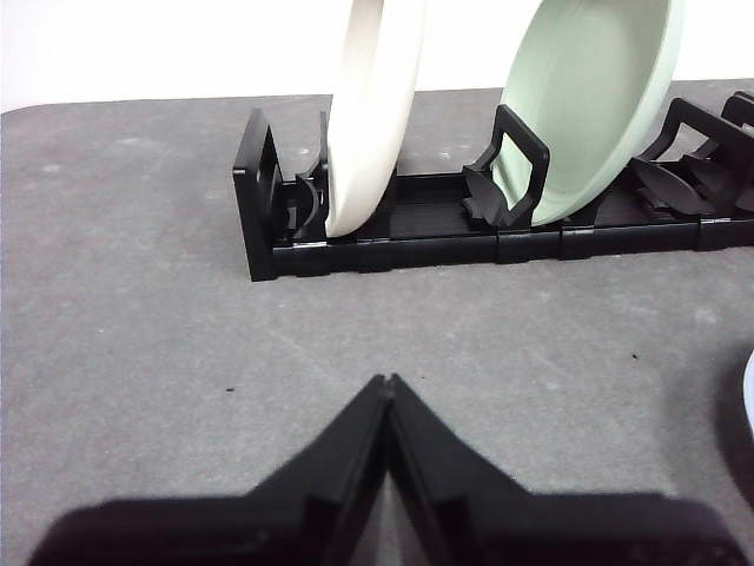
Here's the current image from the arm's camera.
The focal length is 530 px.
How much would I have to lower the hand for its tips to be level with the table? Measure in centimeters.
11.0
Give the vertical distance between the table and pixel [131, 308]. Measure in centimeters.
0.0
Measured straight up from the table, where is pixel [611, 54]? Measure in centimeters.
12.3
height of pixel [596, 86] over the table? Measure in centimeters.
10.2
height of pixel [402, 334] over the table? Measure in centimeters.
0.0
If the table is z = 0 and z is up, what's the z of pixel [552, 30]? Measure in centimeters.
12.4
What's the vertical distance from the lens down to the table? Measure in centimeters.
20.6
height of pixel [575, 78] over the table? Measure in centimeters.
9.9
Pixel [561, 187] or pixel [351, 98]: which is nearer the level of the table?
pixel [561, 187]
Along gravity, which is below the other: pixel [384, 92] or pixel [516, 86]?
pixel [516, 86]
